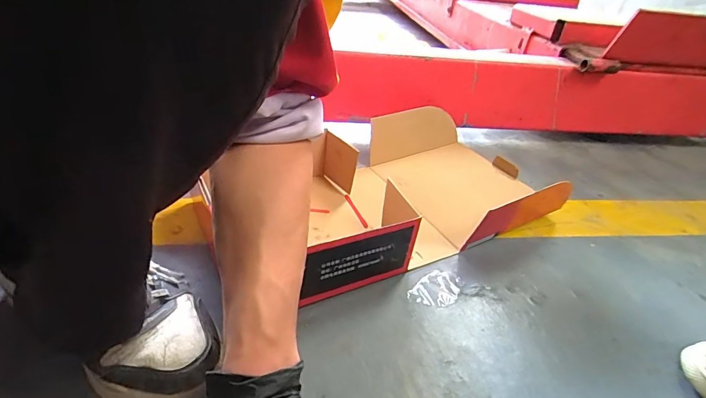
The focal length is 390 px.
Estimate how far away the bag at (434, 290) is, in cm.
49.7
